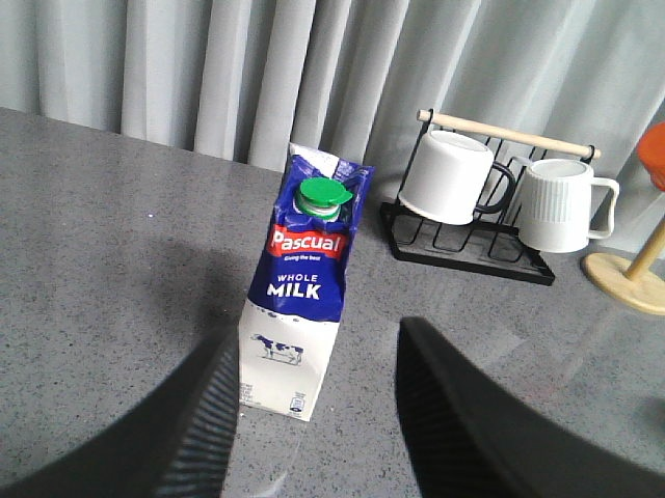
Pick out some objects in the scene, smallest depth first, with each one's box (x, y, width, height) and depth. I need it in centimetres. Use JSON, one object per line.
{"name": "blue milk carton", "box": [239, 144, 134, 276], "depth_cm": 34.5}
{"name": "white mug", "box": [398, 131, 117, 94], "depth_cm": 57.4}
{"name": "white mug", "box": [515, 158, 104, 95], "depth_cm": 59.6}
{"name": "black dish rack", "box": [380, 109, 221, 176], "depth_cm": 71.1}
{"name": "wooden stand", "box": [583, 217, 82, 98], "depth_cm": 72.9}

